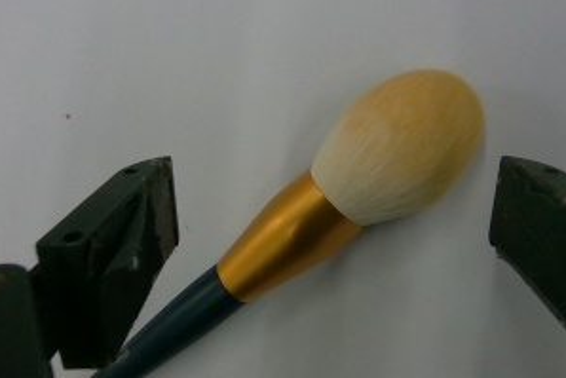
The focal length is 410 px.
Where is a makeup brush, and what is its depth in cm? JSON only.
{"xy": [396, 154], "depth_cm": 11.7}
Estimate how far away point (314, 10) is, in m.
0.16
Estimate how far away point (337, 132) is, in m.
0.12
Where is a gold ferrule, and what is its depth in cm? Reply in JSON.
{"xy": [297, 230], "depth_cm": 12.8}
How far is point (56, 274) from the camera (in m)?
0.07
